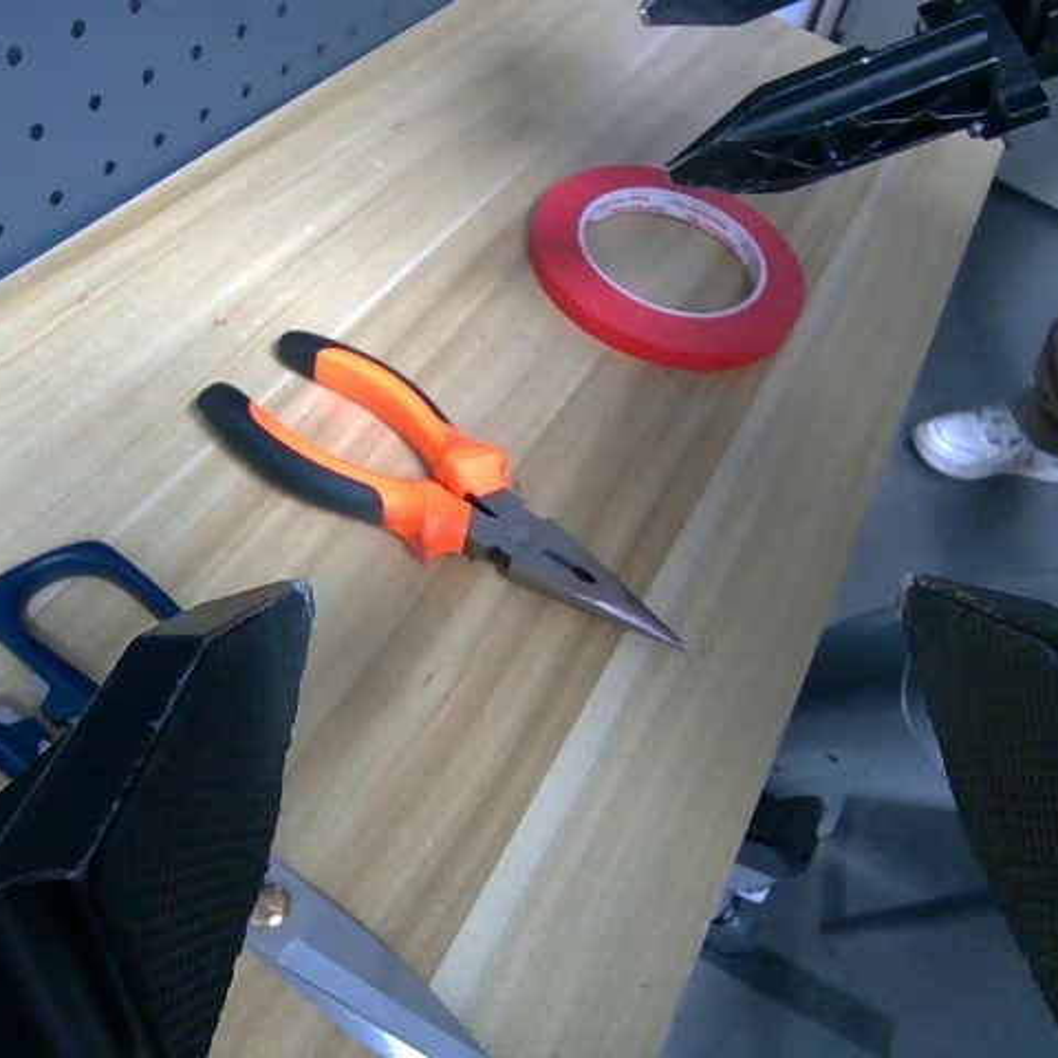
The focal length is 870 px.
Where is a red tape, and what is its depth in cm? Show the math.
Pixel: (728, 340)
Opposite edges: (534, 223), (798, 316)
Span in the image = sqrt((798 - 534)^2 + (316 - 223)^2) = 280 px
Actual span ≈ 11.3 cm
Depth = focal length * actual span / span in the image = 870 * 11.3 / 280 = 35.1 cm
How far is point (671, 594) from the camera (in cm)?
27.6
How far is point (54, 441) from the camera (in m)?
0.26
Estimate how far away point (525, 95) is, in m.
0.41
